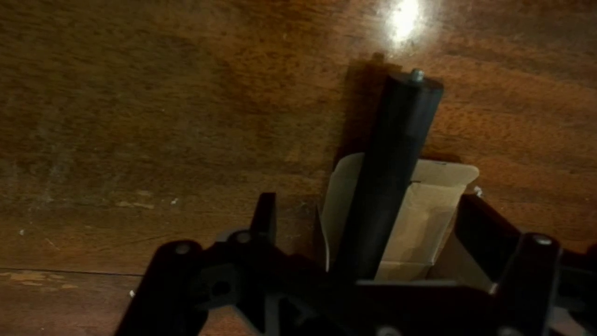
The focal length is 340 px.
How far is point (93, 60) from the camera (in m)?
0.154
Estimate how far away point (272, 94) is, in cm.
17.1
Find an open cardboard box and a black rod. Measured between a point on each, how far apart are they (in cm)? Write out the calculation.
Open cardboard box: pixel (415, 220), depth ≈ 21.9 cm
Black rod: pixel (389, 172), depth ≈ 16.3 cm
Offset in the image plane ≈ 4.4 cm
Depth offset = 21.9 − 16.3 = 5.6 cm
Straight-line distance = √(offset in the image plane² + depth offset²) = √(4.4² + 5.6²) = 7.1 cm
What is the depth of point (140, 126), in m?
0.171
